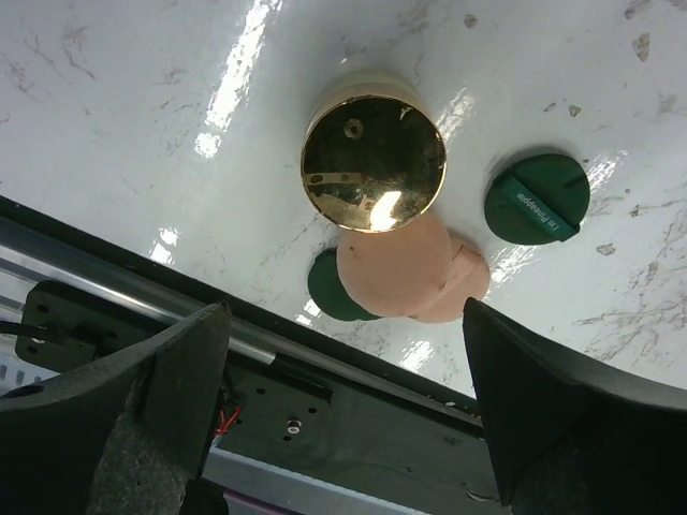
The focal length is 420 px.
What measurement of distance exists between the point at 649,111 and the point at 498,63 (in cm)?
7.6

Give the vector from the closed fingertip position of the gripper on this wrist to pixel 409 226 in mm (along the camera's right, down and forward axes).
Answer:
(31, -35, 60)

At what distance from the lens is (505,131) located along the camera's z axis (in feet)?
0.648

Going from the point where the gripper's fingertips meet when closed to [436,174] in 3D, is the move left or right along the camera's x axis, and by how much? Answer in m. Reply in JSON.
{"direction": "right", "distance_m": 0.035}

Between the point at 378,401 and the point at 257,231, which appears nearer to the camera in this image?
the point at 257,231

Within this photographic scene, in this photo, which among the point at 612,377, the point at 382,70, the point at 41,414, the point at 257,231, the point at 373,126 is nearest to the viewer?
the point at 41,414

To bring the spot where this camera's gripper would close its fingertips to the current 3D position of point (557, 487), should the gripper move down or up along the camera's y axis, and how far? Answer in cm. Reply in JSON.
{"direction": "down", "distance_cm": 2.7}

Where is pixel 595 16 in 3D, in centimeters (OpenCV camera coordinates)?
(10.1, -9.9, 17.1)

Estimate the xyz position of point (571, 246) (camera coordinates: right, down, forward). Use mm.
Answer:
(124, -7, 233)

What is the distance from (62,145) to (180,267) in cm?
8.4

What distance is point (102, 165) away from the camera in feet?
0.681

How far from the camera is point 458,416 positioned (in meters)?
0.325

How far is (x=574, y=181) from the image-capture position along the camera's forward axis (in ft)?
0.676

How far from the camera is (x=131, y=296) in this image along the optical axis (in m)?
0.250

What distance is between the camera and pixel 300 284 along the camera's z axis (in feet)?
0.818

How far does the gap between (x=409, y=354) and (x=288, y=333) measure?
0.269 feet

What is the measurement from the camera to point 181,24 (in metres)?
0.173

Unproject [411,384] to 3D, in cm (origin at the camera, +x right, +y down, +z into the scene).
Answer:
(4.5, 9.0, 30.2)

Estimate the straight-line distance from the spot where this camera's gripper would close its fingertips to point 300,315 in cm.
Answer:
11.8

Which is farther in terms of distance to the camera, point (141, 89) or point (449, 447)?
point (449, 447)

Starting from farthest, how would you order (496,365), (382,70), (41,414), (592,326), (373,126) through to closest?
(592,326)
(382,70)
(373,126)
(496,365)
(41,414)

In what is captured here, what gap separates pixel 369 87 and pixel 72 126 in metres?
0.144

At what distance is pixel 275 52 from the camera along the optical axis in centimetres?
17.9

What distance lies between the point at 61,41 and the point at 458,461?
0.379m

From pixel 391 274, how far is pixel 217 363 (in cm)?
10.2

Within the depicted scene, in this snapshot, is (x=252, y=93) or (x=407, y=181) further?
(x=252, y=93)

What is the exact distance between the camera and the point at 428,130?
0.152 meters
